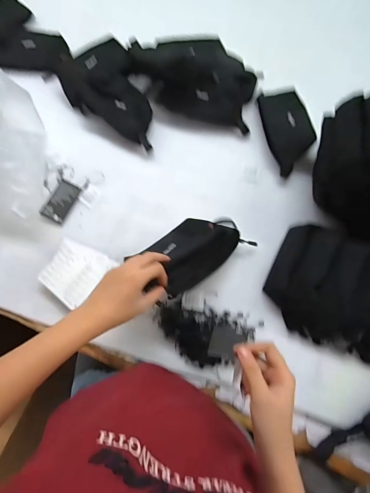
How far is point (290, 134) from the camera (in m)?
0.629
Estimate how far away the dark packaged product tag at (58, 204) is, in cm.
62.5
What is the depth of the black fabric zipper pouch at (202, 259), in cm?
54.9
